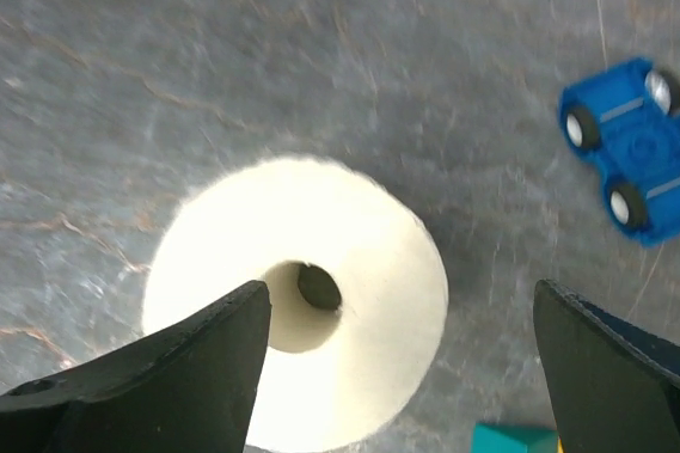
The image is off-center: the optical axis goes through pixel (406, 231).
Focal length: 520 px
How is the bare white roll positioned relative to the gripper's fingertips? Answer with x, y, z in inches, where the camera axes are x right, y down, z forward.
=> (-1.6, -1.0, 1.7)
What would the camera-frame (x right, y down, z forward) coordinates of the blue toy car be, in inches, if you shifted the origin to the gripper's fingertips?
=> (5.3, -1.9, 4.5)
